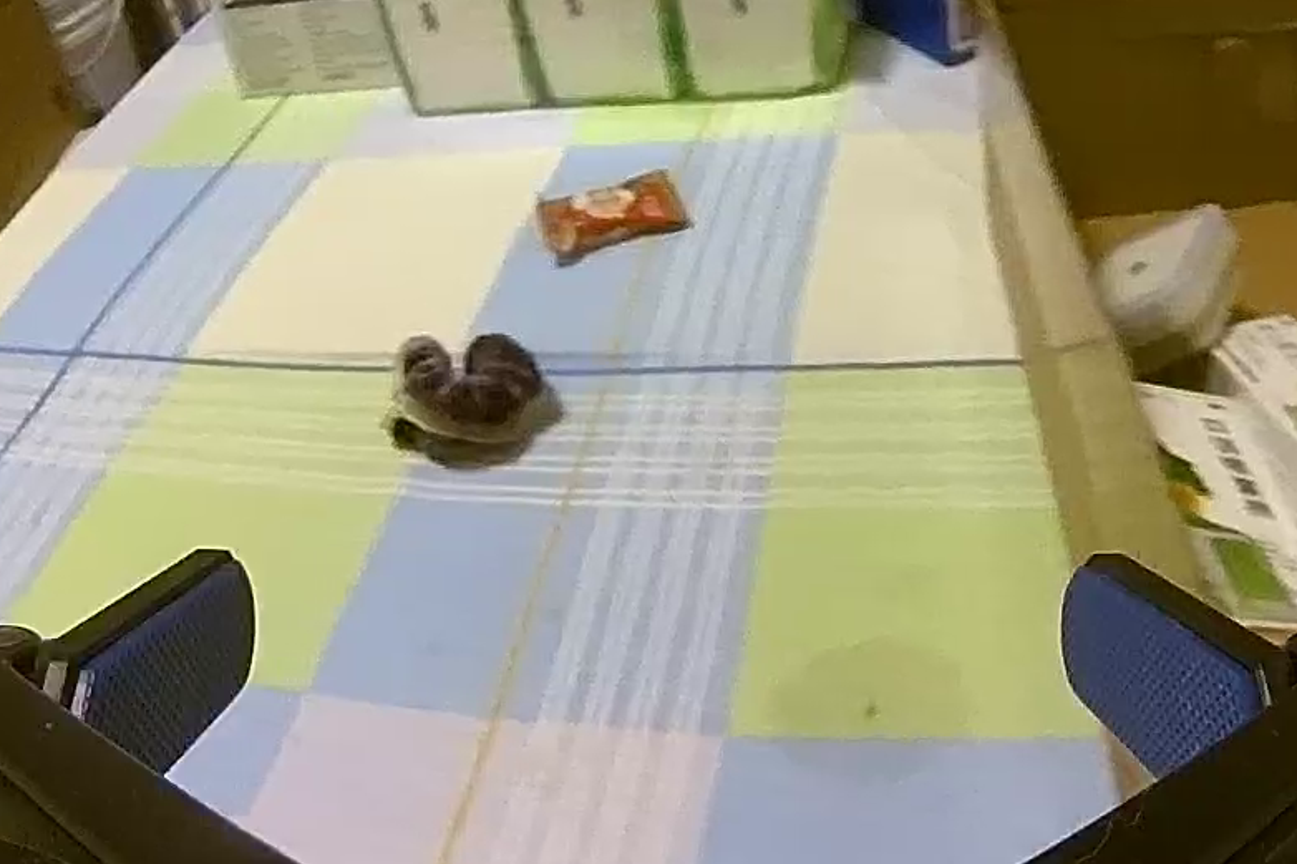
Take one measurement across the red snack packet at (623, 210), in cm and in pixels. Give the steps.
True size ≈ 6.7 cm
Edge pixels: (543, 235), (676, 195)
Size in the image = √((676 − 543)² + (235 − 195)²) = 139 px
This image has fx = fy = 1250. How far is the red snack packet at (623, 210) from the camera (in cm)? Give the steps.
Distance from the camera = focal length × true size / size in the image = 1250 × 6.7 / 139 = 60.3 cm
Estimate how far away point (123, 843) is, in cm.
6.1
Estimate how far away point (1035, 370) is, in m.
0.429
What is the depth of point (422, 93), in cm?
71.5
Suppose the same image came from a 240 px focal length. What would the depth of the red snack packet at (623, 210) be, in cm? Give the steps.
Distance from the camera = focal length × true size / size in the image = 240 × 6.7 / 139 = 11.6 cm
